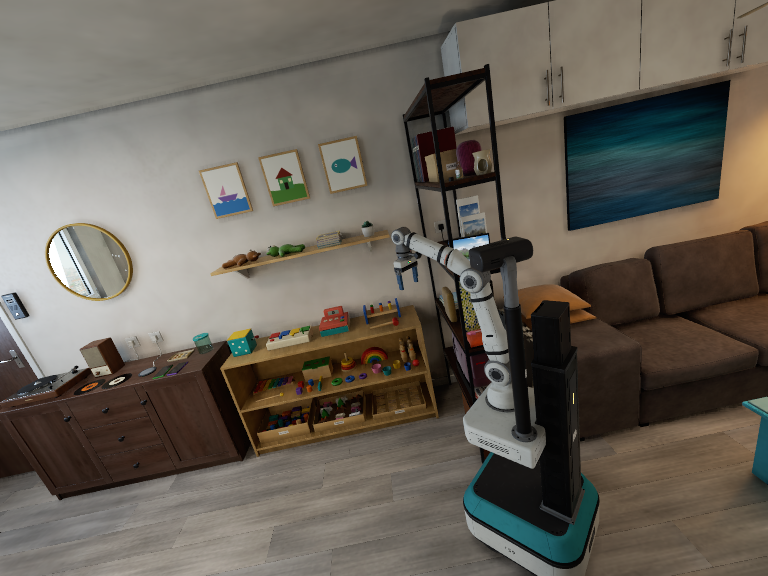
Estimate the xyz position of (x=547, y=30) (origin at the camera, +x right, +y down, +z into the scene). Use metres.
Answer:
(0.864, -1.361, 1.787)

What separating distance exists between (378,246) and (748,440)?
2.375 m

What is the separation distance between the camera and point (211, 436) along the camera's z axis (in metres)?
2.367

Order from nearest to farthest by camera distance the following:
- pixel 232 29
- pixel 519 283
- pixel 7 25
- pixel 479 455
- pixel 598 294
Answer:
pixel 7 25, pixel 232 29, pixel 479 455, pixel 598 294, pixel 519 283

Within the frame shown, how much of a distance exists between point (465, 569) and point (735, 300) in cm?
249.4

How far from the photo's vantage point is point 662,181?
2.390m

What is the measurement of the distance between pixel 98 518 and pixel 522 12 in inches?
156.43

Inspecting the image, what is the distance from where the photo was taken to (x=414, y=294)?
257.3cm

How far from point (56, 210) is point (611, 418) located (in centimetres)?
374.2

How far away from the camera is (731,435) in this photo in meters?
1.865

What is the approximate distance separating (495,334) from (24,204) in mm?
3030

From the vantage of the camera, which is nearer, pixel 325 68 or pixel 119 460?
pixel 325 68

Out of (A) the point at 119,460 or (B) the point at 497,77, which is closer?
(B) the point at 497,77

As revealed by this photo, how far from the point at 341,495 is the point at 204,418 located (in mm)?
1078

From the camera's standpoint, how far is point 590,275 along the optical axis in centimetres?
230.5

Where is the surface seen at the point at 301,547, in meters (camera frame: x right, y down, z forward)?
(-0.433, 1.361, 1.774)

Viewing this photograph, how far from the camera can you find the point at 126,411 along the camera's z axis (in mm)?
2258

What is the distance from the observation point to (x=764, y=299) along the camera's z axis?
89.11 inches

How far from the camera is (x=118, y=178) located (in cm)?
220.9

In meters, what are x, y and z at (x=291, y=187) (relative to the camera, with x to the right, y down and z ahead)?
(-0.622, -0.675, 2.273)

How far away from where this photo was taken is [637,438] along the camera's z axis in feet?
6.457

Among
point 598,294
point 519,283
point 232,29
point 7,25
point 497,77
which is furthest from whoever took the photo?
point 519,283

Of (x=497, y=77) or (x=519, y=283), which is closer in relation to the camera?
(x=497, y=77)
